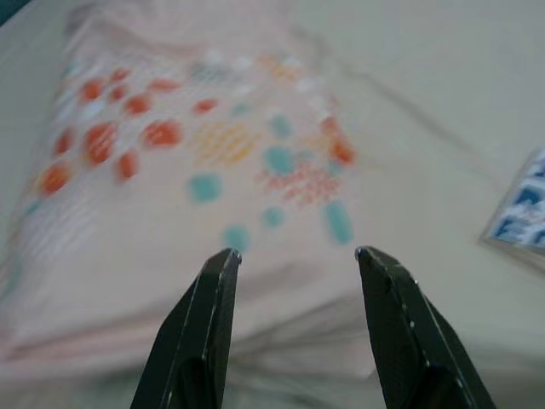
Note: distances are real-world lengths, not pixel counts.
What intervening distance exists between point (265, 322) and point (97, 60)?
0.365 m

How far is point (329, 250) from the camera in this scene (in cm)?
27.5

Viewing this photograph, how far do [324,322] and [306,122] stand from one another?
0.191 metres

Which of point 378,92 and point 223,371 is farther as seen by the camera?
point 378,92

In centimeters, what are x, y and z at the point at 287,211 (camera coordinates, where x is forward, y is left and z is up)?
(28.3, -1.1, -0.7)

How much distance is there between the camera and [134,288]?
254 millimetres

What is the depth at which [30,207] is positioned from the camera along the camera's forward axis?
12.42 inches

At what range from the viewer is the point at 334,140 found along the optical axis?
0.351 metres

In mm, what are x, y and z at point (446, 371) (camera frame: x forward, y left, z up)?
(65, -33, -32)

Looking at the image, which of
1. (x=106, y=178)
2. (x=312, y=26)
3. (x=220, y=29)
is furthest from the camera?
(x=312, y=26)

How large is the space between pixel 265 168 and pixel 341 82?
353mm

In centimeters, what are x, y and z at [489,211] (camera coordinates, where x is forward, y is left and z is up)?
(40.7, -25.6, -1.0)

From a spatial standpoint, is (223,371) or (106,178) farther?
(106,178)

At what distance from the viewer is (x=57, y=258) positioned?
0.267 meters

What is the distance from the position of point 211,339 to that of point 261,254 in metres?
0.196

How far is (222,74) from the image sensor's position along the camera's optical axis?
383 mm

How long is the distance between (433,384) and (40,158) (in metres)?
0.400

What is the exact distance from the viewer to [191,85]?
0.364 m

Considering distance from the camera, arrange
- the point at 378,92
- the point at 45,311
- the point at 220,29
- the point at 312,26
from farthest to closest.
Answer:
the point at 312,26, the point at 378,92, the point at 220,29, the point at 45,311

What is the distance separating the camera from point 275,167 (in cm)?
30.3

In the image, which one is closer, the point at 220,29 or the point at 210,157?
the point at 210,157

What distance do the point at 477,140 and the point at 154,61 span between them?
0.437m

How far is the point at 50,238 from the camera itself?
280mm
